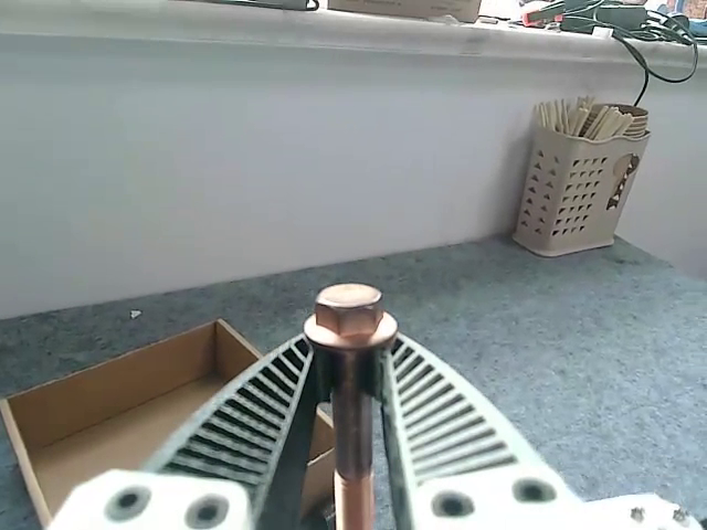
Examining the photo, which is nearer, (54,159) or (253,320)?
(54,159)

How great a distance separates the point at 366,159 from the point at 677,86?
536 millimetres

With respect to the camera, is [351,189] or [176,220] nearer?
[176,220]

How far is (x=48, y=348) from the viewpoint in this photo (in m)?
0.416

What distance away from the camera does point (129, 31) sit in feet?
1.212

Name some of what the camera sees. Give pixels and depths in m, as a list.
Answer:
- bolt (350, 315): 0.116 m

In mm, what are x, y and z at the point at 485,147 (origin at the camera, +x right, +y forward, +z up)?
(166, 624, 146)

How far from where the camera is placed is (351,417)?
0.405 ft

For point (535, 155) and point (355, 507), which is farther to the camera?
point (535, 155)

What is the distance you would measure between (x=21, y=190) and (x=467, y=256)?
487mm

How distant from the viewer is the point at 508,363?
457 mm

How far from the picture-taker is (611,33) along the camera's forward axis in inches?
24.83

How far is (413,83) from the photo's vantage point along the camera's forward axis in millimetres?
533

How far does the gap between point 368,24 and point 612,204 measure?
1.483 ft

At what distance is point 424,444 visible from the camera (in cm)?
8.8

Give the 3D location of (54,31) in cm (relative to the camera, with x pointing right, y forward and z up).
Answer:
(-21.0, 35.0, 16.4)

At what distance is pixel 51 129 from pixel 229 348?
8.84 inches

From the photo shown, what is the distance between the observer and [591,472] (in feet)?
1.166
